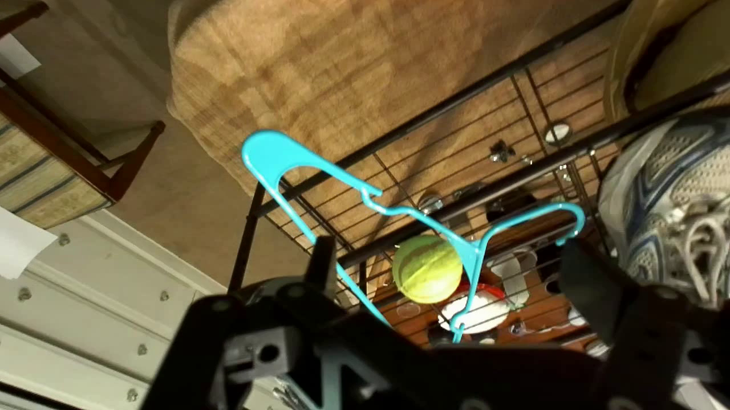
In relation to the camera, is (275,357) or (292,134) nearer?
(275,357)

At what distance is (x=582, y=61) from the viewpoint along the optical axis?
0.61 metres

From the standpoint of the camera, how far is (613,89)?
0.45 m

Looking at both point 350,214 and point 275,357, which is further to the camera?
point 350,214

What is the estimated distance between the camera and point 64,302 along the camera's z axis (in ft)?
4.92

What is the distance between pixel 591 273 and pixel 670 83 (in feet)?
1.36

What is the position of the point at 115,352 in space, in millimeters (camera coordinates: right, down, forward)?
(-940, 545, 1564)

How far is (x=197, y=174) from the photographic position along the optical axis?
1708 mm

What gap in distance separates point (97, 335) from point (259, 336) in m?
1.78

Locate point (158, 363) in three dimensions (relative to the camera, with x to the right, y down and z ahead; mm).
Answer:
(-844, 635, 1696)

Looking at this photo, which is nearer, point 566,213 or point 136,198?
point 566,213

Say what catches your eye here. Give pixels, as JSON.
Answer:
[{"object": "hanger", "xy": [274, 156]}]

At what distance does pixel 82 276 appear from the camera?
1612mm

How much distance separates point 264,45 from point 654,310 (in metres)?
0.58

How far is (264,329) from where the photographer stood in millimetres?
111

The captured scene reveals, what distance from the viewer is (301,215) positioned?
0.77 meters

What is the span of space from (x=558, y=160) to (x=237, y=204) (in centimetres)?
164.5

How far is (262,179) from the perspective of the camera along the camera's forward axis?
33.0 cm
